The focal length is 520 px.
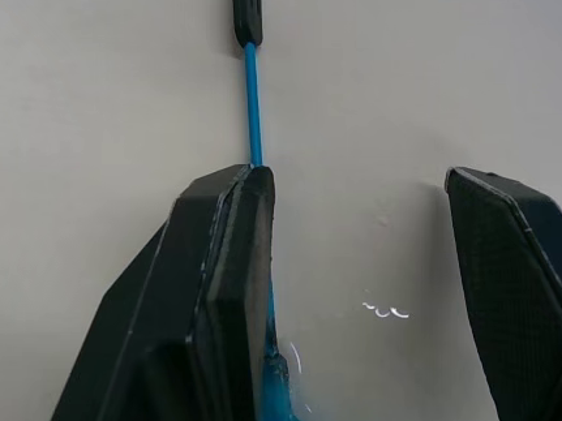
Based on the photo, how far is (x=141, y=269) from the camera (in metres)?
0.07

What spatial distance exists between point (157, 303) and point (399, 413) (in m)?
0.06

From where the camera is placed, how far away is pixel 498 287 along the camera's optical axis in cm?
7.2

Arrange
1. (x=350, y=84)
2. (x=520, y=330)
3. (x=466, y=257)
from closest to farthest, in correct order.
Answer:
(x=520, y=330), (x=466, y=257), (x=350, y=84)

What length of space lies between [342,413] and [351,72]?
0.227 feet

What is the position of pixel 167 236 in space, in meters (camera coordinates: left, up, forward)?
(0.015, -0.003, 0.067)

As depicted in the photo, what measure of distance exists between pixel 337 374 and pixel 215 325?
1.67 inches

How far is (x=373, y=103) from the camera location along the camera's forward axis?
0.11 m

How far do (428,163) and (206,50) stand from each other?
5.2cm

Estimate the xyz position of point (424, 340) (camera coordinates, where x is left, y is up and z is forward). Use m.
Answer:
(-0.027, -0.025, 0.095)

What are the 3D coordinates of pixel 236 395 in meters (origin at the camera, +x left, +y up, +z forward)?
(0.006, -0.023, 0.066)

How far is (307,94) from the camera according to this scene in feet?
0.36

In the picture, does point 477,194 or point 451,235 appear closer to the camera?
point 477,194

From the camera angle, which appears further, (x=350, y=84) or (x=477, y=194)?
(x=350, y=84)

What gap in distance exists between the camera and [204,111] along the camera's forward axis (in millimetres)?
106

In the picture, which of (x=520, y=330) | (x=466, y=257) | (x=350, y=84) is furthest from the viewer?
(x=350, y=84)

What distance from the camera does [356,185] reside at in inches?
4.09

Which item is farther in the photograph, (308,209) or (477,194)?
(308,209)

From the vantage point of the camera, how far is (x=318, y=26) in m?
0.11

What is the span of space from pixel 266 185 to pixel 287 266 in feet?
0.07

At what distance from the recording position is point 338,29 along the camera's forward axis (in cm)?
11.1

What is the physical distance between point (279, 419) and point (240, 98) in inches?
2.46

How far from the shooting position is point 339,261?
0.329ft
